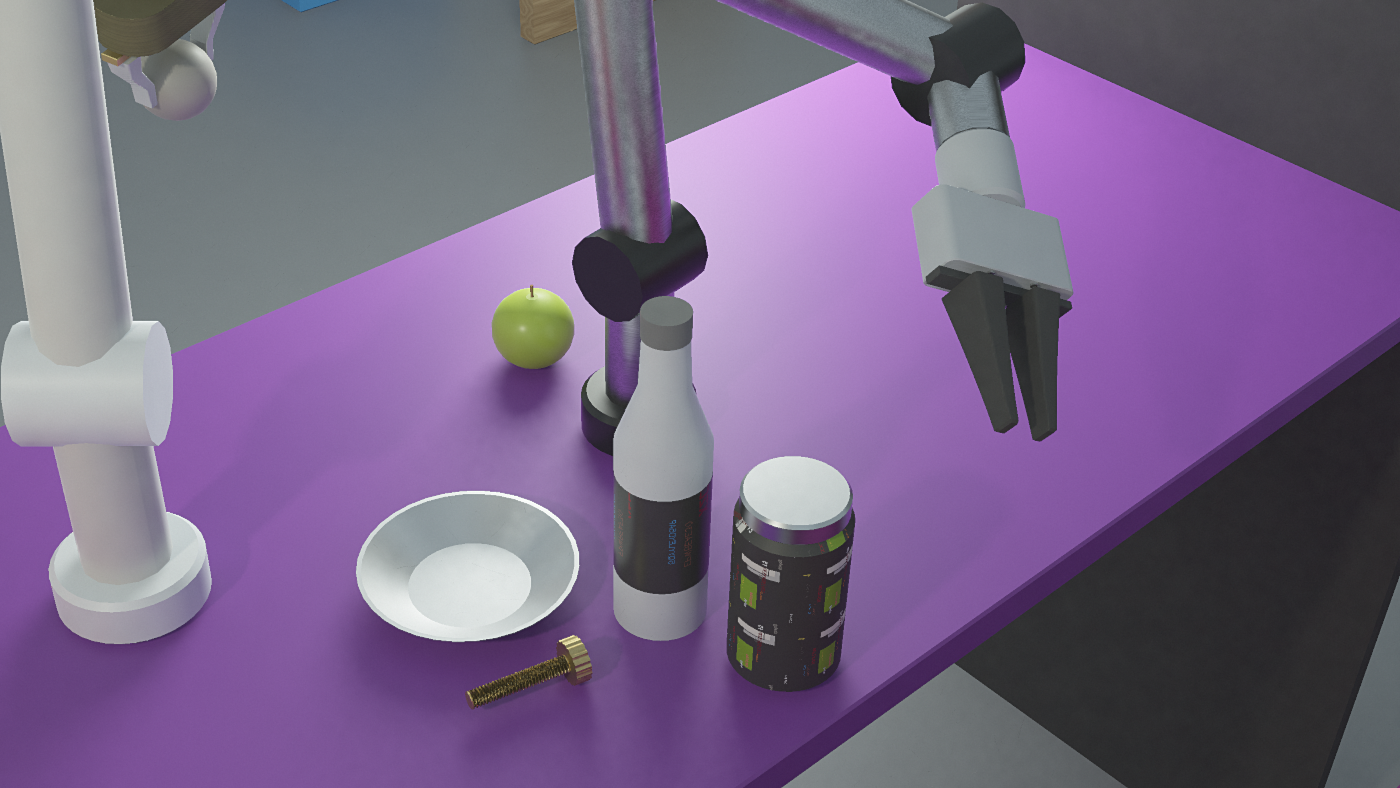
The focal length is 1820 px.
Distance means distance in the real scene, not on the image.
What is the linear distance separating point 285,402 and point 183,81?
24.0cm

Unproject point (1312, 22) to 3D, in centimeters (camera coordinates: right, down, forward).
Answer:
(53.2, -32.3, 157.9)

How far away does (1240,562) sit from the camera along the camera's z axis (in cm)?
189.2

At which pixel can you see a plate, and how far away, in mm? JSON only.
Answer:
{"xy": [467, 566], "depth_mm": 1187}

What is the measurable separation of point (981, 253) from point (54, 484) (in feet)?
2.122

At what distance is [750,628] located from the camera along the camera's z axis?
3.555 ft

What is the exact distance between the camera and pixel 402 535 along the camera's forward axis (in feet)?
3.911

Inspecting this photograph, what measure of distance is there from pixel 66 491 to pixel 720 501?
427 mm

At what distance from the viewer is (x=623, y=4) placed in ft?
3.634

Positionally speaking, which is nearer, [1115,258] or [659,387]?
[659,387]

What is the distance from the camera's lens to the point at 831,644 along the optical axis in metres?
1.095

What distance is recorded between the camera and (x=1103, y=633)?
6.867 feet

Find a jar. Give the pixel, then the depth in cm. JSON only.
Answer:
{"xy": [789, 573], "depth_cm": 104.5}

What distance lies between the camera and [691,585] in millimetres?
1124

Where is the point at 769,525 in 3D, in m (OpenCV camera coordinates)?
(0.039, 0.075, 1.032)

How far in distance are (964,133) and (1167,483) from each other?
31.1 centimetres

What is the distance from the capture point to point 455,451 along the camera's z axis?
1.287m

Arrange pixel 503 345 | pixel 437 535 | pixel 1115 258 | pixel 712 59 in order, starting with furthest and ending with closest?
pixel 712 59 > pixel 1115 258 > pixel 503 345 > pixel 437 535

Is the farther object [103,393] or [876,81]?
[876,81]
